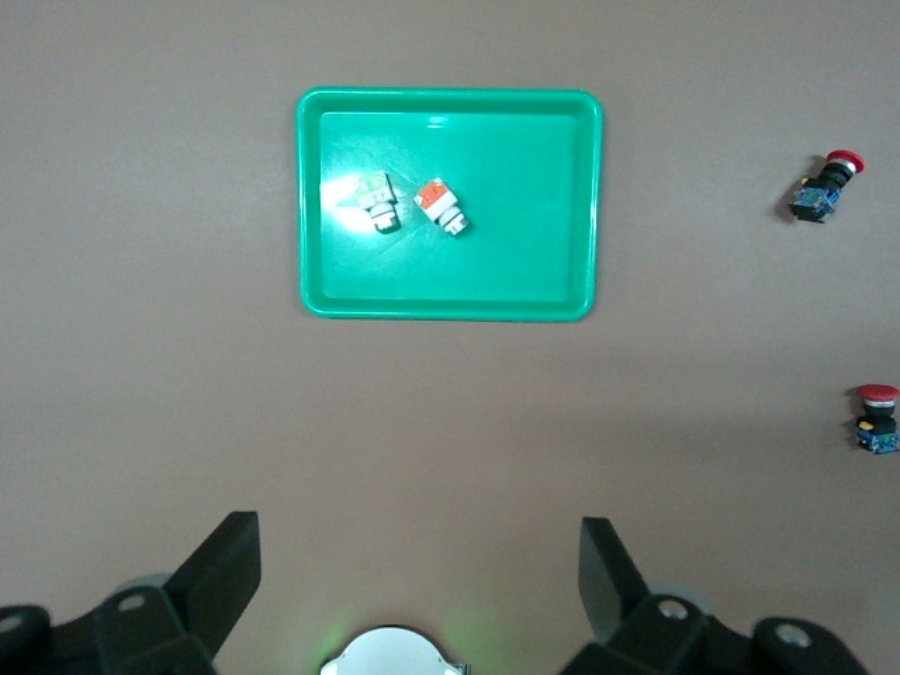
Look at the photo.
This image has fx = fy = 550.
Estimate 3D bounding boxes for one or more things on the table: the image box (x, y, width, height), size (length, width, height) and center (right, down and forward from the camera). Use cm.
- green plastic tray: [297, 87, 306, 235]; [33.6, 25.1, 2.1]; [-0.2, -14.8, 62.2] cm

